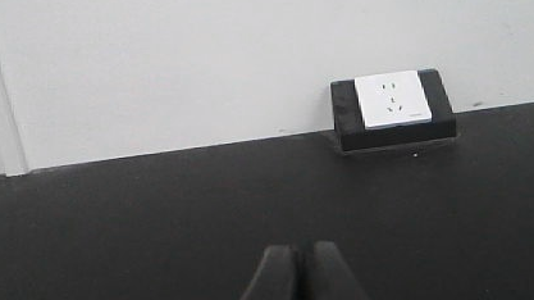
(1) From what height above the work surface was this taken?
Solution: 12 inches
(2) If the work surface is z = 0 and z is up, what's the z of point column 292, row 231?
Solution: 0 inches
